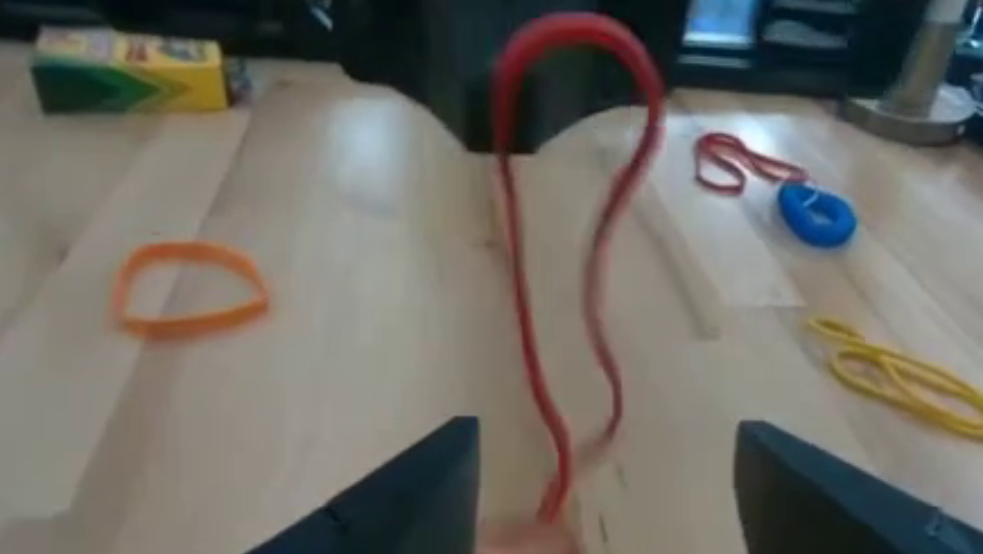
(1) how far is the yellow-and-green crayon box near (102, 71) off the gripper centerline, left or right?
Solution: 10.3 in left
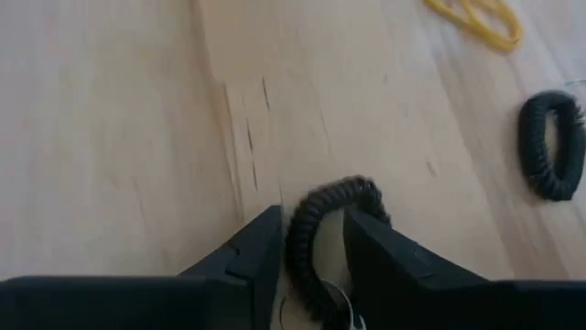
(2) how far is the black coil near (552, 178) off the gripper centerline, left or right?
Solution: 4.3 in right
